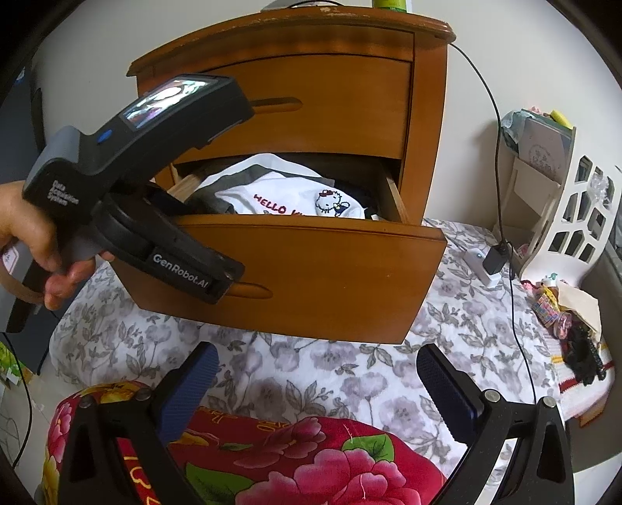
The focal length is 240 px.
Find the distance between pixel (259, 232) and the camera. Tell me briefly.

Approximately 17.7cm.

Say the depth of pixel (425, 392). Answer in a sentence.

That's 31.9cm.

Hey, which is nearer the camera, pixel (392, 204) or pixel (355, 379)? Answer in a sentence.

The nearer one is pixel (392, 204).

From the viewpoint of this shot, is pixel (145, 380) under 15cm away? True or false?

false

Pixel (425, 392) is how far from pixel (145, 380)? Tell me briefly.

About 48.7cm apart.

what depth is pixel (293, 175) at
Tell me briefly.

Roughly 28.4cm.

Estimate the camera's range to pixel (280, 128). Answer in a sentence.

That's 29.1cm.

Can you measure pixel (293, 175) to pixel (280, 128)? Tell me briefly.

Estimated: 8.3cm.

